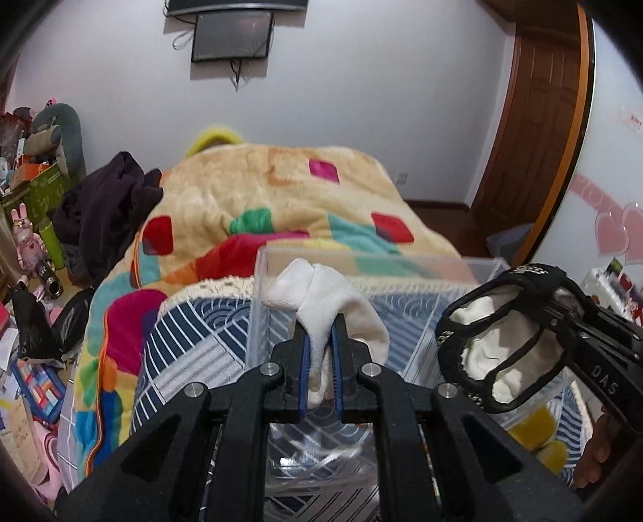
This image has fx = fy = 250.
The spot at 474,441 appears at a camera distance of 4.7 centimetres.
Compared with the spot at 491,297, the spot at 210,168 is farther from the lens by 41.6 centimetres.
Judging by eye, the spot at 347,62 is 106.0 centimetres from the camera.
Looking through the camera, the spot at 338,166 is about 67.9 centimetres away.
Measured point to point, the spot at 474,441 and the spot at 347,62 are 154.9 centimetres apart.
Comparing the spot at 232,214 with the spot at 253,413, the nearer to the camera is the spot at 253,413.
